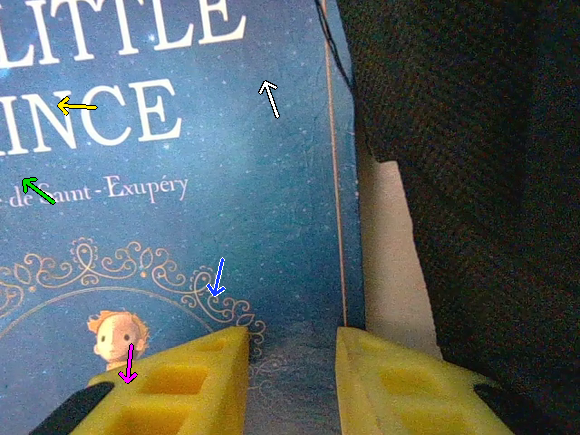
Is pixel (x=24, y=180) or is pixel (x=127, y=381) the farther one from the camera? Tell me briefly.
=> Pixel (x=24, y=180) is more distant.
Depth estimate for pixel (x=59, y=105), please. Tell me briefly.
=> That's 8.4 centimetres.
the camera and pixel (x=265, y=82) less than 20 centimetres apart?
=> yes
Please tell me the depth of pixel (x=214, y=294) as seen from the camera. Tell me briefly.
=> 9.0 centimetres or so.
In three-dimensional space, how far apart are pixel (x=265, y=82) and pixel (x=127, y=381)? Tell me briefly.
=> Looks like 6.7 centimetres.
